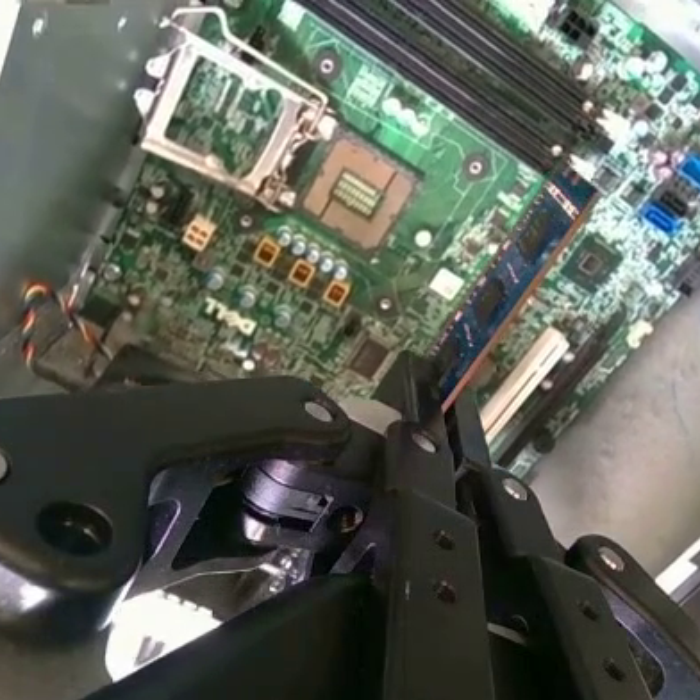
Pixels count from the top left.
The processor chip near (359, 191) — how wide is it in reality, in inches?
1.6

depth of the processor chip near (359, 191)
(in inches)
12.4

